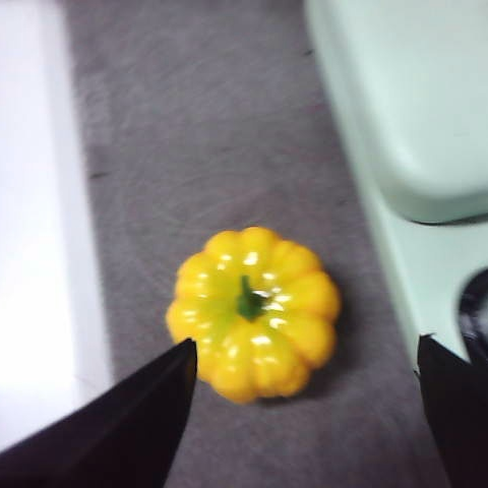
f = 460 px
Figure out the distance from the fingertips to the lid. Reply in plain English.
The lid is 140 millimetres away.
